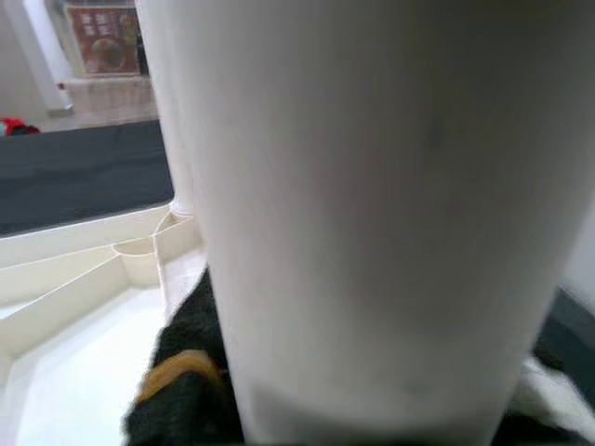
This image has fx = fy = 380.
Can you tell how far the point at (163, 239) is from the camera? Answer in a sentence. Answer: The point at (163, 239) lies at roughly 31.6 cm from the camera.
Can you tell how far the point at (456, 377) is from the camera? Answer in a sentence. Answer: The point at (456, 377) lies at roughly 6.3 cm from the camera.
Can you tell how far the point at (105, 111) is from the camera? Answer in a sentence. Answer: The point at (105, 111) lies at roughly 105.1 cm from the camera.
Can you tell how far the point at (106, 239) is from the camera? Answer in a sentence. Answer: The point at (106, 239) lies at roughly 33.1 cm from the camera.
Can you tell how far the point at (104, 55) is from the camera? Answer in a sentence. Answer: The point at (104, 55) lies at roughly 100.4 cm from the camera.
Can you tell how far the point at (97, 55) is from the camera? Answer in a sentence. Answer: The point at (97, 55) lies at roughly 100.3 cm from the camera.
